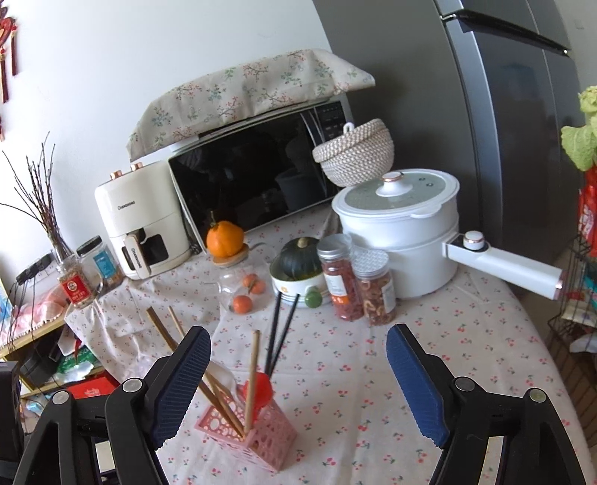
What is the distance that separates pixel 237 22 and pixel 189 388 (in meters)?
1.092

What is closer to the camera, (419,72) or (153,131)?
(153,131)

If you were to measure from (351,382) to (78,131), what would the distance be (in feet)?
3.615

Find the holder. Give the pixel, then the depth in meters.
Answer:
(254, 437), 0.233 meters

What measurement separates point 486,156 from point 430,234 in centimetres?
29.0

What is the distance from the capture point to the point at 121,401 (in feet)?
0.202

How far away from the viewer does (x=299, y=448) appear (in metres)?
0.293

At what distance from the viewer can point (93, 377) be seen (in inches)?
29.66

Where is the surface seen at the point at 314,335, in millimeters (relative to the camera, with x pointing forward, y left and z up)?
(477, -26, -152)

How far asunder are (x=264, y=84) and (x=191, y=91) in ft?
0.547

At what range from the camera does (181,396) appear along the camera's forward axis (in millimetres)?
82

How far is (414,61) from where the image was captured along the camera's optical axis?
531mm

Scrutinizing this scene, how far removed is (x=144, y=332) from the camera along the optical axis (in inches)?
27.21

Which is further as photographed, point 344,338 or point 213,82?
point 213,82

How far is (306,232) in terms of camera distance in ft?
2.526

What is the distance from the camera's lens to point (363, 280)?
410 millimetres

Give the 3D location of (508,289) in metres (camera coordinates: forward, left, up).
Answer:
(0.395, -0.379, -0.070)

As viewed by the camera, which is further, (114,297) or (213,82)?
(114,297)
